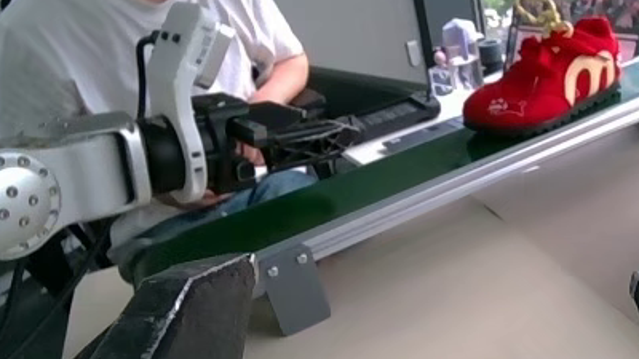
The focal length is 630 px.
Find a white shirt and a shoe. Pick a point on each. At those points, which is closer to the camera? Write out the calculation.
White shirt: at (64, 39), depth ~ 86.8 cm
Shoe: at (564, 74), depth ~ 54.8 cm
Depths: 54.8 < 86.8
Closer: shoe
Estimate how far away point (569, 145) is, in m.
0.564
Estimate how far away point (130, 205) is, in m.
0.404
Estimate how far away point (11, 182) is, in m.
0.327
